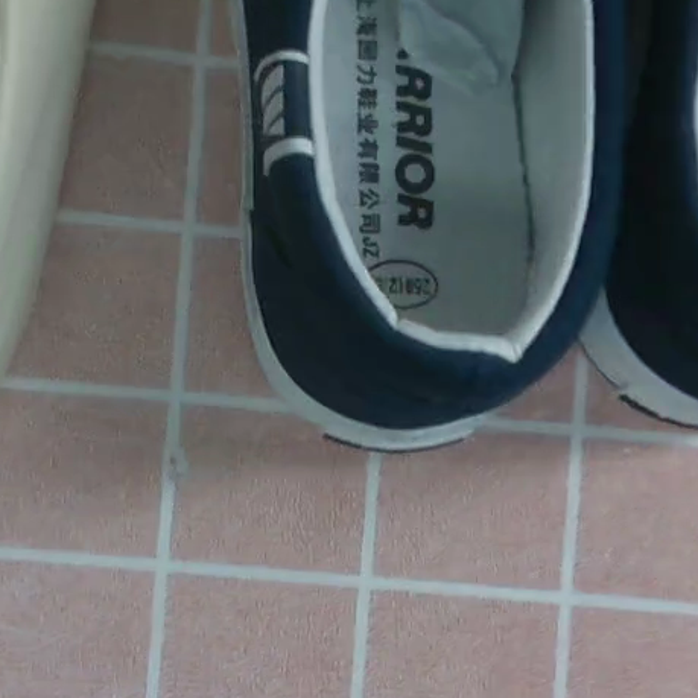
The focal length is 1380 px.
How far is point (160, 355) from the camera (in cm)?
33.3
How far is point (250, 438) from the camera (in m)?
0.333
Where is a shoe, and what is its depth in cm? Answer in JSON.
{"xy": [437, 108], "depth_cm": 30.9}
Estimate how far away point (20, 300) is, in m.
0.317
